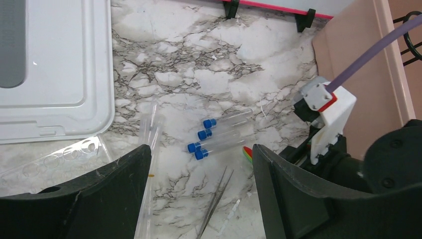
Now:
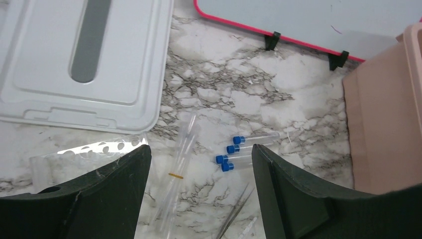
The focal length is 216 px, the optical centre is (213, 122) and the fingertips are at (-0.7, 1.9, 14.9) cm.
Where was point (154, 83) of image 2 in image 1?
[102, 76]
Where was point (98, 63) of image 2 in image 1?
[26, 61]
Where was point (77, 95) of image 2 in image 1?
[8, 104]
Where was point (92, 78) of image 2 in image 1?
[22, 81]
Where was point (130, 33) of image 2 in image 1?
[60, 19]
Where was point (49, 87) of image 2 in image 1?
out of view
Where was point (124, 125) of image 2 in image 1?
[74, 129]
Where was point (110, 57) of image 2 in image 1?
[40, 51]
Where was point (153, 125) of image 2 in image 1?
[110, 124]
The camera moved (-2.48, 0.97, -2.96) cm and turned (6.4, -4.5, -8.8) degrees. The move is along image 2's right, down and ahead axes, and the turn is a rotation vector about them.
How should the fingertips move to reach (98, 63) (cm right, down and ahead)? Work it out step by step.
Same point in image 1: (26, 61)
Lens distortion: small
With the camera's turn undone = (26, 61) rotated by (-6.4, 4.5, 8.8) degrees = (67, 65)
Disparity in x = 67 − 98 = -31 px
Pixels from centre = 67 − 213 = -146 px
Depth = (focal length × move right − pixels from centre × move ahead) / disparity = (216 × (-2.48) − (-146) × (-2.96)) / (-31) = (-535.68 − 432.16) / (-31) = -967.84 / (-31) = 31.2 cm
Right of the camera = (x − centre x) × depth / focal length = (98 − 213) × 31.2 / 216 = -16.6 cm
Down from the camera = (y − centre y) × depth / focal length = (63 − 122) × 31.2 / 216 = -8.5 cm
Offset = (right, down, depth) − fingertips = (-16.6, -8.5, 31.2) − (-0.7, 1.9, 14.9) = (-15.9, -10.4, 16.3) cm
Between the fingers? no
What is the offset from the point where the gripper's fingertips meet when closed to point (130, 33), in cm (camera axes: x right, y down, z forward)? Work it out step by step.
Same point in image 1: (60, 19)
Lens distortion: small
With the camera's turn undone = (60, 19) rotated by (-6.4, 4.5, 8.8) degrees = (104, 33)
Disparity in x = 104 − 130 = -26 px
Pixels from centre = 104 − 213 = -109 px
Depth = (focal length × move right − pixels from centre × move ahead) / disparity = (216 × (-2.48) − (-109) × (-2.96)) / (-26) = (-535.68 − 322.64) / (-26) = -858.32 / (-26) = 33.0 cm
Right of the camera = (x − centre x) × depth / focal length = (130 − 213) × 33.0 / 216 = -12.7 cm
Down from the camera = (y − centre y) × depth / focal length = (33 − 122) × 33.0 / 216 = -13.6 cm
Offset = (right, down, depth) − fingertips = (-12.7, -13.6, 33.0) − (-0.7, 1.9, 14.9) = (-12.0, -15.5, 18.1) cm
Between the fingers? no
